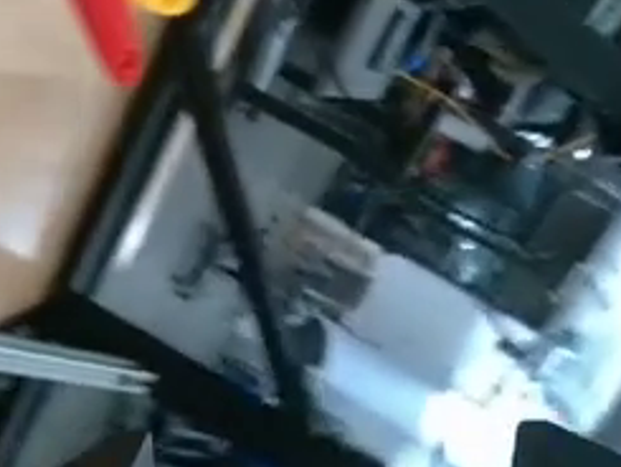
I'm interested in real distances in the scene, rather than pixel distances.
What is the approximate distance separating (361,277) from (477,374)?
793 millimetres

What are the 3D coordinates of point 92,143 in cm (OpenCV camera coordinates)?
(-14.9, -6.1, 55.8)

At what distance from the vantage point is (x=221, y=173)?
0.599 meters

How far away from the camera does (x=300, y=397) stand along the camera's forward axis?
0.603m

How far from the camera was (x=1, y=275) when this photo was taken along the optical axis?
52.5 cm

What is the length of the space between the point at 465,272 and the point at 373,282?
0.491 m

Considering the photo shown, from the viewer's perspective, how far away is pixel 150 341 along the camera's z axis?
618 millimetres

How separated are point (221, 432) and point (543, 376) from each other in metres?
3.922

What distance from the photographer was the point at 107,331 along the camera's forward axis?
61.8 centimetres

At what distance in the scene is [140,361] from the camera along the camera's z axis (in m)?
0.613

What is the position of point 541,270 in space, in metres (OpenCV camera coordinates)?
(1.135, 0.191, 4.164)

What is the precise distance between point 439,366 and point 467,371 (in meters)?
0.147

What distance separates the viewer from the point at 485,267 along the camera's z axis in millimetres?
4216

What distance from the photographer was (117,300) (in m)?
0.677

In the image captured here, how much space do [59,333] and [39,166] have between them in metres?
0.168

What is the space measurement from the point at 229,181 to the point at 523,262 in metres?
3.752

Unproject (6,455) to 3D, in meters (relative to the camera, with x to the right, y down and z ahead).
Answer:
(-0.255, 0.186, 0.658)

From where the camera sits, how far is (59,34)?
0.441 m
